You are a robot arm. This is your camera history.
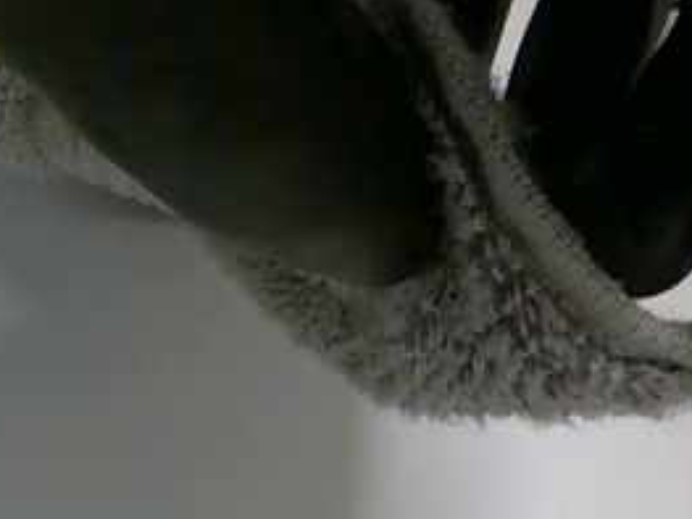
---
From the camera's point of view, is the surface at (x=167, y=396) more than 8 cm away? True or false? True.
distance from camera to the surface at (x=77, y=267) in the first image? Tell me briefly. The depth is 19.7 cm.
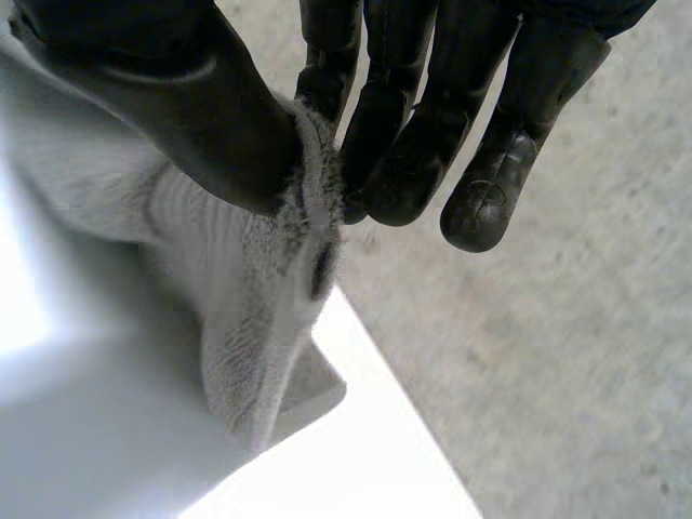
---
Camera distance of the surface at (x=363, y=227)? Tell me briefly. Maybe 59.9 cm.
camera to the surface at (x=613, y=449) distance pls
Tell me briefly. Roughly 50.2 cm.
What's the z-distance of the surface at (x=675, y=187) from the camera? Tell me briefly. Roughly 46.9 cm.
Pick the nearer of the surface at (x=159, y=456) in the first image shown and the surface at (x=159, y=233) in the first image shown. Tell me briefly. The closer one is the surface at (x=159, y=456) in the first image shown.
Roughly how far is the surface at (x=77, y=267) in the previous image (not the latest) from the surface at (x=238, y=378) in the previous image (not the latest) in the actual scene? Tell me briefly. approx 3.8 cm
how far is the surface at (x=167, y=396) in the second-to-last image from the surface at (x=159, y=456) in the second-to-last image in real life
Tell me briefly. Looks like 1.3 cm.
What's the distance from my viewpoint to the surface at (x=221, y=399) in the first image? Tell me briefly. I'd estimate 20.7 cm.
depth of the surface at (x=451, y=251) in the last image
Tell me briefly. 55.7 cm or so.
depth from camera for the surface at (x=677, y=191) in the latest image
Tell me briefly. Close to 46.9 cm.
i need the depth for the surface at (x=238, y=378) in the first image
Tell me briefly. Looks like 21.2 cm.
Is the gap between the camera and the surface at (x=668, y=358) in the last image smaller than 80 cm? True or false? True.
